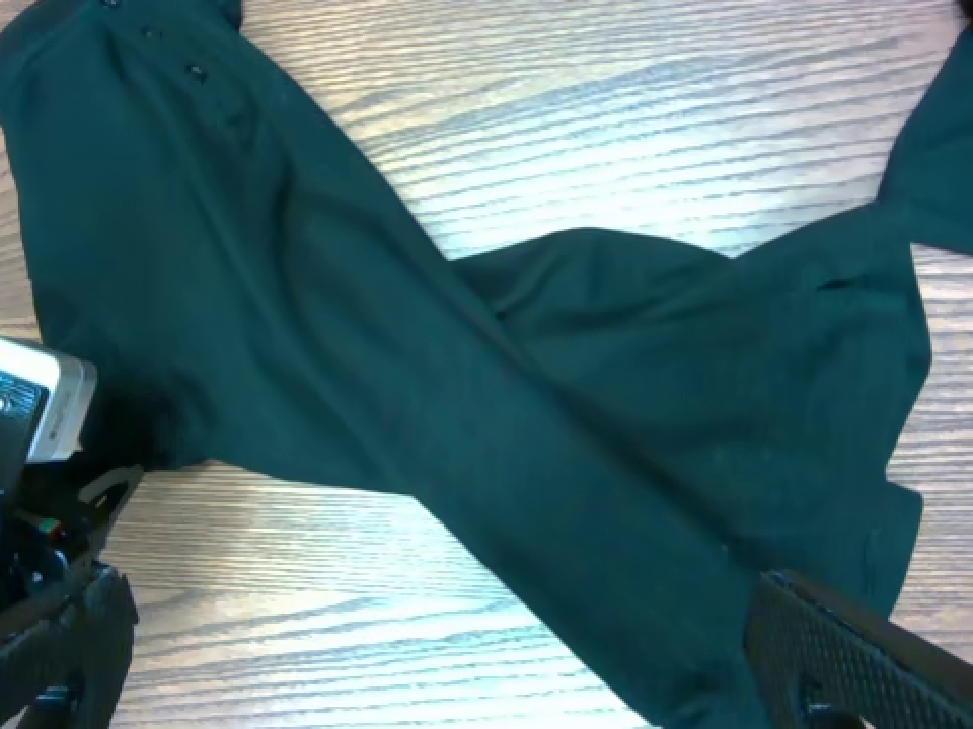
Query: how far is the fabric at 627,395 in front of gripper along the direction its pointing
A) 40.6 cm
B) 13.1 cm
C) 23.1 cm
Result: C) 23.1 cm
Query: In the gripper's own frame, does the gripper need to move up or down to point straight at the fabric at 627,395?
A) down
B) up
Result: A) down
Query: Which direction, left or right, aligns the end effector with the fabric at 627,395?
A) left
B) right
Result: B) right
